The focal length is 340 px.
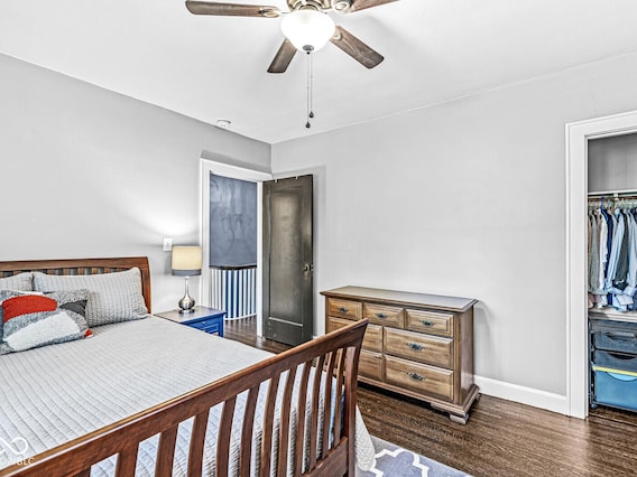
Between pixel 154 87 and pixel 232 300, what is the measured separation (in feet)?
12.0

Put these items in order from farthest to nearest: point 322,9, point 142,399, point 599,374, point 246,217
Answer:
point 246,217 > point 599,374 > point 322,9 > point 142,399

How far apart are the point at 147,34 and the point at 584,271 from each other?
11.2 feet

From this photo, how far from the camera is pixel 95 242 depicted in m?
2.91

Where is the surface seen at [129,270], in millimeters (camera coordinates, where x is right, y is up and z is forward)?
(-1563, -266, 2872)

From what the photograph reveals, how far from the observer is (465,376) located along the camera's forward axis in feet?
8.75

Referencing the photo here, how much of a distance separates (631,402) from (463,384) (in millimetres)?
1220

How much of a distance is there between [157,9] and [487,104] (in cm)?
255

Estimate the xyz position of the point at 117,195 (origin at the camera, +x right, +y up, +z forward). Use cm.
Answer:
(-177, 38, 305)

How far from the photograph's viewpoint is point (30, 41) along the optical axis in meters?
2.28

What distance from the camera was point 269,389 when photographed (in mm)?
1148

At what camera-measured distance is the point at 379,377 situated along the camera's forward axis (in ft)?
9.55

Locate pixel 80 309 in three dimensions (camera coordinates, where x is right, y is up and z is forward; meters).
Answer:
(-1.53, -0.46, 2.24)

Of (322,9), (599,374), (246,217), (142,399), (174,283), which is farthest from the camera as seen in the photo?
(246,217)

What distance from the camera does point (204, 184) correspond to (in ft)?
12.1

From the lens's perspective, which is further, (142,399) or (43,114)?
(43,114)

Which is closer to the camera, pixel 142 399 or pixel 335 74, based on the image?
pixel 142 399

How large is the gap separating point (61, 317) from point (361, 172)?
9.31ft

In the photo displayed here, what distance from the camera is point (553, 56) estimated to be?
235cm

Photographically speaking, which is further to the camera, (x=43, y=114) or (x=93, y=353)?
(x=43, y=114)

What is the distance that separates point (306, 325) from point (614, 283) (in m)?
2.98

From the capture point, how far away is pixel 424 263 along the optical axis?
10.6ft

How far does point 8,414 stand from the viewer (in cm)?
125
